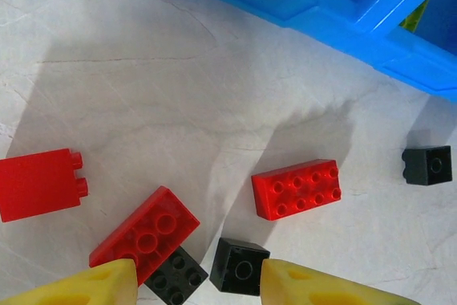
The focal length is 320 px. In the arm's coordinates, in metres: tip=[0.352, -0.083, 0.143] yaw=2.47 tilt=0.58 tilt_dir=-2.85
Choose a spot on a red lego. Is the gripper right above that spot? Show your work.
Red lego: at (158, 226)
Spot straight below the gripper: (136, 218)
Offset right in the image ≈ 0.013 m
Offset up in the image ≈ -0.006 m
Image right, in the arm's axes = (cos(yaw), sin(yaw)) = (cos(2.47), sin(2.47)) = (-0.783, 0.622)
Image up, in the arm's axes = (-sin(yaw), cos(yaw)) = (-0.622, -0.783)
Move = offset right × image right + offset up × image up = 0.013 × (-0.783, 0.622) + (-0.006) × (-0.622, -0.783) = (-0.006, 0.013) m
Goal = tip + move = (0.352, -0.083) + (-0.006, 0.013) = (0.346, -0.070) m
Distance to move = √((-0.006)² + 0.013²) = 0.014 m
Lined up (within 0.02 m)? 0.014 < 0.02, so yes
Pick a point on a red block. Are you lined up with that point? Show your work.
Red block: at (37, 184)
Spot straight below the gripper: (136, 218)
Offset right in the image ≈ -0.053 m
Offset up in the image ≈ 0.024 m
Image right, in the arm's axes = (cos(yaw), sin(yaw)) = (cos(2.47), sin(2.47)) = (-0.783, 0.622)
Image up, in the arm's axes = (-sin(yaw), cos(yaw)) = (-0.622, -0.783)
Move = offset right × image right + offset up × image up = -0.053 × (-0.783, 0.622) + 0.024 × (-0.622, -0.783) = (0.027, -0.052) m
Goal = tip + move = (0.352, -0.083) + (0.027, -0.052) = (0.379, -0.135) m
Distance to move = √(0.027² + (-0.052)²) = 0.059 m
Lined up (within 0.02 m)? 0.059 ≥ 0.02, so no
